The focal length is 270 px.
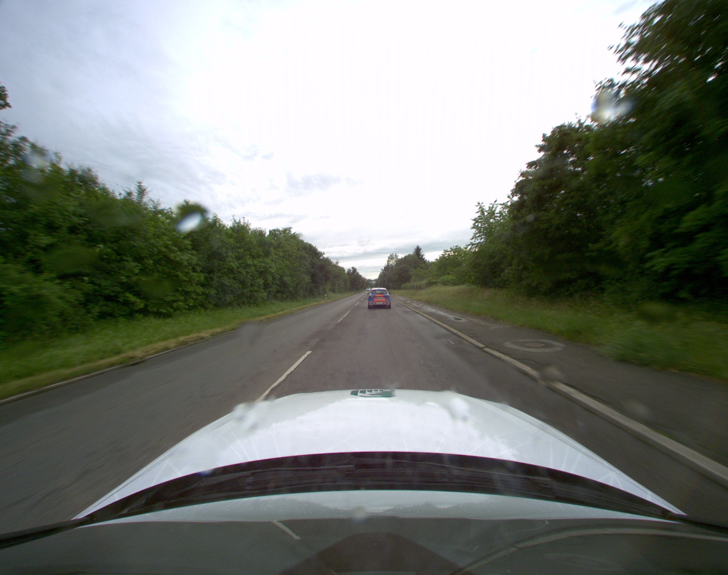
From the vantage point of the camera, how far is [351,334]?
29.6 feet

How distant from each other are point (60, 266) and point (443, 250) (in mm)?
50215

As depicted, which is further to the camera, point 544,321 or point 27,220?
point 27,220

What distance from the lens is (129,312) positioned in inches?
516

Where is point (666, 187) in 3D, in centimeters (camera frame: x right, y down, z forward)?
(699, -228, 640)

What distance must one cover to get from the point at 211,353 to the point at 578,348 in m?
9.00

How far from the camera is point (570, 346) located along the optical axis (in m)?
6.15

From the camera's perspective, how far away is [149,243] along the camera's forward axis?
12.9 meters

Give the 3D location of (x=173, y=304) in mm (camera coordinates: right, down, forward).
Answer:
(-10627, 978, 14763)

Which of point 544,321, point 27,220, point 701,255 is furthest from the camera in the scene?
point 27,220

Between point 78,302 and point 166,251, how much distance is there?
5515 millimetres

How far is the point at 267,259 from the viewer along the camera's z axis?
24.9 metres

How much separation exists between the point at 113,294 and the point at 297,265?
20.8 m

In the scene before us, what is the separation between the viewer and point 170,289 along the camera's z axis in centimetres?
1492

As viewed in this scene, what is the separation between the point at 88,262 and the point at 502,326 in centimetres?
1643

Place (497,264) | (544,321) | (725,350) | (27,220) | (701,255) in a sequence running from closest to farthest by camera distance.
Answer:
(725,350)
(701,255)
(544,321)
(27,220)
(497,264)

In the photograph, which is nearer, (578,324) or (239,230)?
(578,324)

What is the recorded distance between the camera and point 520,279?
1477cm

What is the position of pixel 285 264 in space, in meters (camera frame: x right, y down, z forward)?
(-9.51, -2.41, 31.00)

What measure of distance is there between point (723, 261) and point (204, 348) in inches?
490

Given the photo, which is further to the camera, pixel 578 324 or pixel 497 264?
pixel 497 264

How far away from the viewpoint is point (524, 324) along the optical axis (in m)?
8.80

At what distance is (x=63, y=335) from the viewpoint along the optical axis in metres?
9.67
